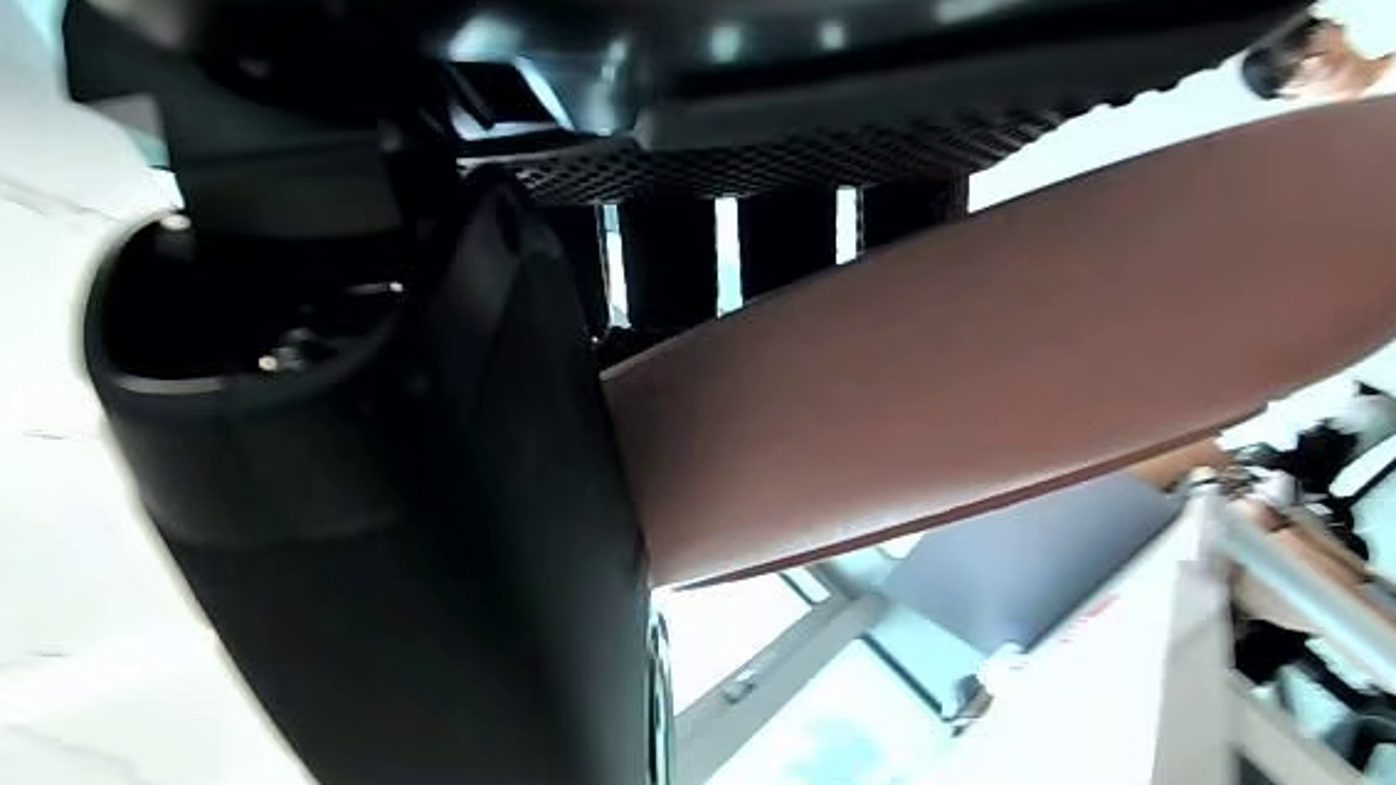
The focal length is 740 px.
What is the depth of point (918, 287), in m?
0.082
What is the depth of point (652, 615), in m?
0.083
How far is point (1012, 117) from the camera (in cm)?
6.3
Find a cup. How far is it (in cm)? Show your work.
Position in the image: (1014, 336)
Edges: (1016, 200), (1113, 470)
Apparent size = √((1113 - 1016)² + (470 - 200)²) = 287 px
Physical size ≈ 3.4 cm
Distance from the camera = focal length · physical size / apparent size = 740 · 3.4 / 287 = 8.8 cm
